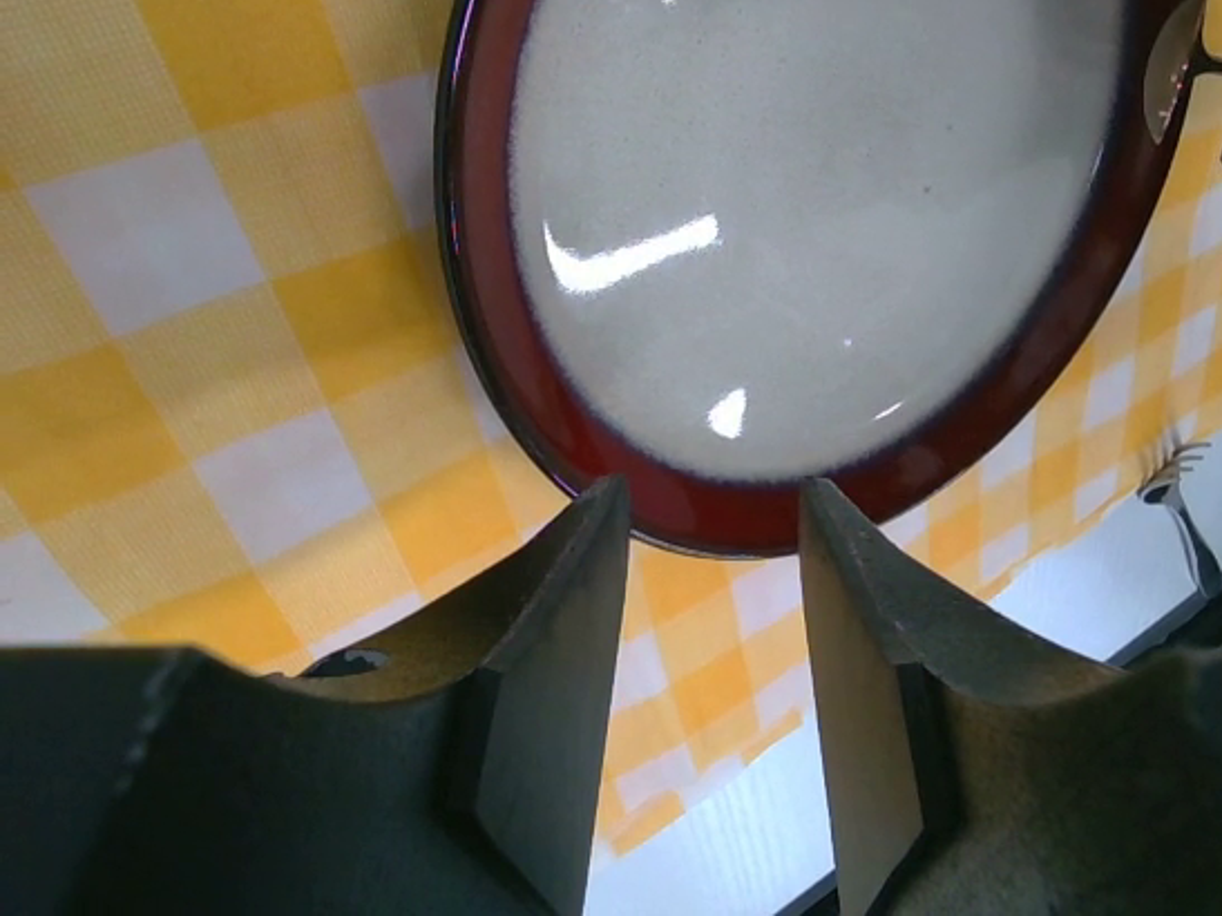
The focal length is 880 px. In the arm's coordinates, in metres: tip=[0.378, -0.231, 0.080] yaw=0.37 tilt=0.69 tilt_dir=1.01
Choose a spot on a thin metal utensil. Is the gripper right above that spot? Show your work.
Thin metal utensil: pixel (1165, 485)
Going straight down, the gripper lands at: (581, 378)
Gap right in the picture ~ 0.263 m
Gap up in the picture ~ -0.128 m
Picture right, in the arm's axes = (cos(yaw), sin(yaw)) = (cos(0.37), sin(0.37)) = (0.932, 0.362)
Picture up, in the arm's axes = (-sin(yaw), cos(yaw)) = (-0.362, 0.932)
Move = gap right * picture right + gap up * picture up = 0.263 * (0.932, 0.362) + (-0.128) * (-0.362, 0.932) = (0.291, -0.024) m
Target = tip + move = (0.378, -0.231) + (0.291, -0.024) = (0.669, -0.255) m
Length of the move = sqrt(0.291**2 + (-0.024)**2) = 0.292 m
Lined up (within 0.02 m)? 0.292 >= 0.02, so no
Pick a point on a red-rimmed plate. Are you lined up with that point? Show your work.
Red-rimmed plate: pixel (800, 168)
Going straight down, the gripper lands at: (581, 378)
Gap right in the picture ~ 0.055 m
Gap up in the picture ~ 0.038 m
Picture right, in the arm's axes = (cos(yaw), sin(yaw)) = (cos(0.37), sin(0.37)) = (0.932, 0.362)
Picture up, in the arm's axes = (-sin(yaw), cos(yaw)) = (-0.362, 0.932)
Move = gap right * picture right + gap up * picture up = 0.055 * (0.932, 0.362) + 0.038 * (-0.362, 0.932) = (0.038, 0.055) m
Target = tip + move = (0.378, -0.231) + (0.038, 0.055) = (0.416, -0.176) m
Length of the move = sqrt(0.038**2 + 0.055**2) = 0.067 m
Lined up (within 0.02 m)? 0.067 >= 0.02, so no
